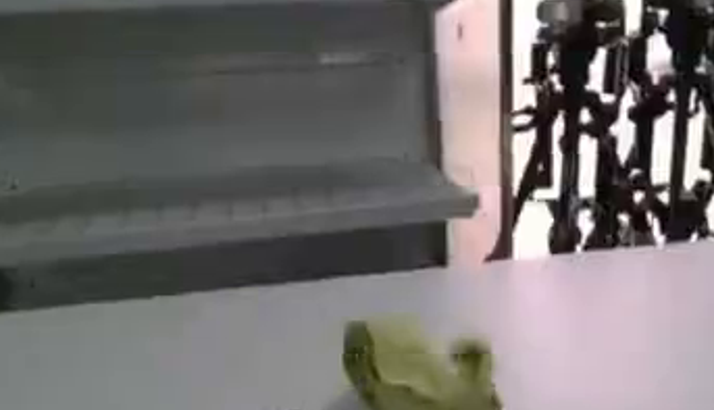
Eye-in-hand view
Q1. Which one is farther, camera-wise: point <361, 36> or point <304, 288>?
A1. point <361, 36>

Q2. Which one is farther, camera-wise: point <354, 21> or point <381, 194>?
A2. point <354, 21>

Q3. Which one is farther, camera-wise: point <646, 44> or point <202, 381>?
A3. point <646, 44>

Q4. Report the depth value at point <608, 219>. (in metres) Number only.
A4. 1.27

